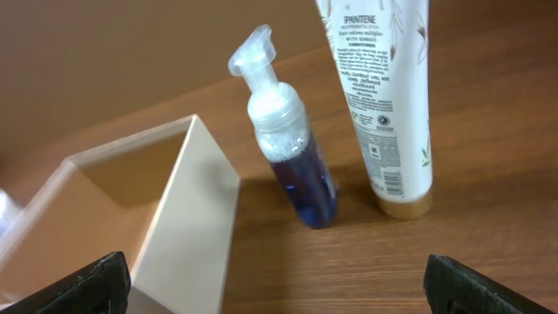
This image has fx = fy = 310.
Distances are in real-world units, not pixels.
[request] Give an estimate of the distance between the spot at pixel (409, 61) and the spot at pixel (467, 41).
[reply] Somewhere around 32.9 cm.
[request] Which one is more distant from the lens: the spot at pixel (105, 139) or the spot at pixel (467, 41)?
[reply] It's the spot at pixel (105, 139).
[request] From the camera, how far is the spot at pixel (312, 150)?
[reply] Around 24.5 cm.
[request] Say the depth of the spot at pixel (409, 61).
[reply] Roughly 16.7 cm.
[request] what is distance of the spot at pixel (409, 37) to the camera
[reply] Looks like 16.0 cm.
[request] I need the actual distance from the spot at pixel (409, 37) to the spot at pixel (330, 312), not the on-screen one.
[reply] Close to 19.6 cm.
[request] Give me the range from the camera to the spot at pixel (330, 312).
[reply] Looks like 23.2 cm.
